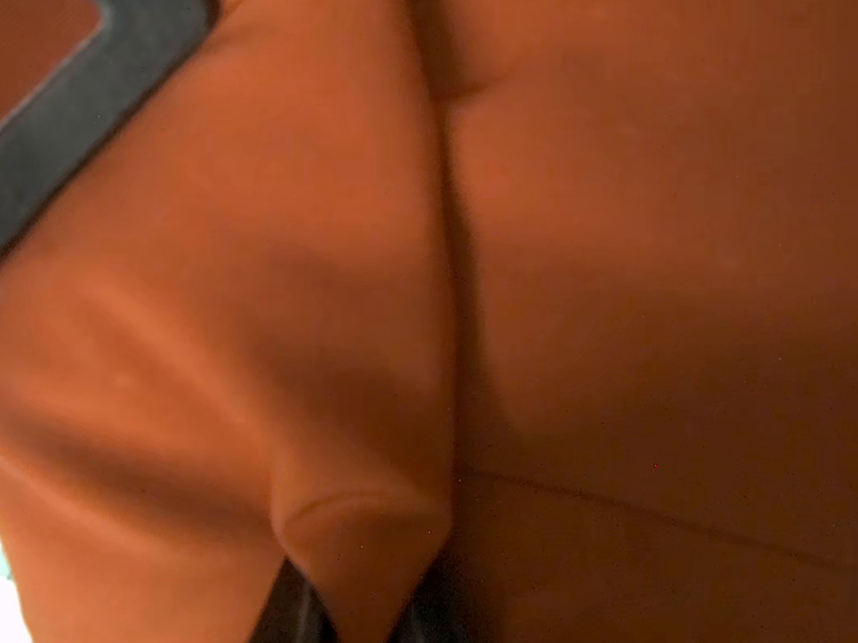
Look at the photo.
left or right to line up w/ the cloth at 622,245? Right.
wrist camera: gripper needs up or down to point at the cloth? Up.
Along the approach axis only, how far from the fingertips to the cloth (cm)? 0.7 centimeters.
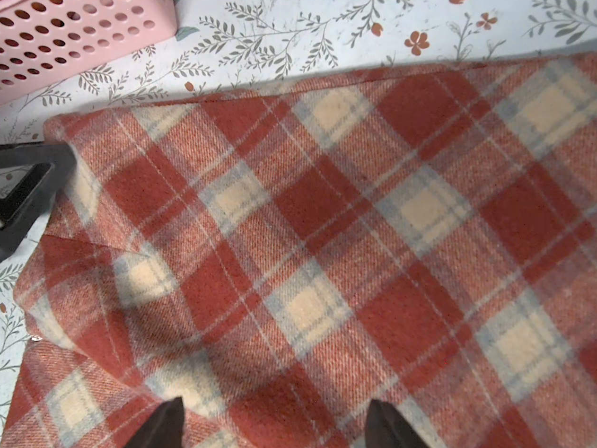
left or right to line up w/ the perforated pink plastic basket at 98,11? Left.
wrist camera: gripper needs up or down to point at the perforated pink plastic basket? Up.
Along the approach axis only, how far from the fingertips to the perforated pink plastic basket (cm)? 21.8 centimeters.
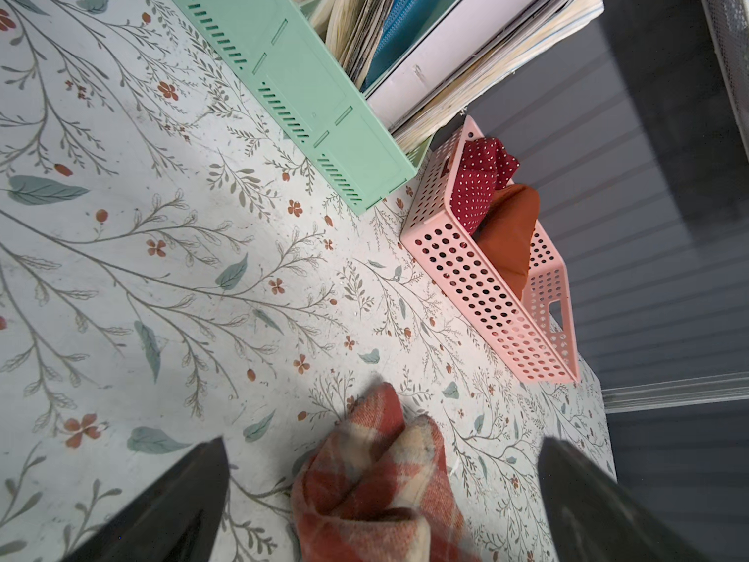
left or right to line up w/ the pink basket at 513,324? Right.
wrist camera: gripper needs up or down to point at the plaid cloth at 377,512? Down.
Along the approach axis only, how far from the fingertips to the plaid cloth at 377,512 (cm)? 6.7 centimeters.
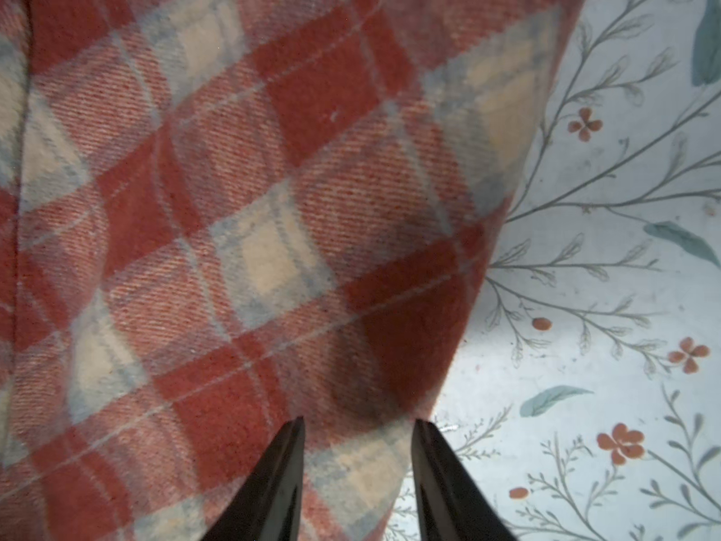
left or right to line up w/ the plaid cloth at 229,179? Left.
wrist camera: gripper needs up or down to point at the plaid cloth? Up.
Along the approach axis only, how far from the fingertips to the plaid cloth (cm)? 5.7 centimeters.
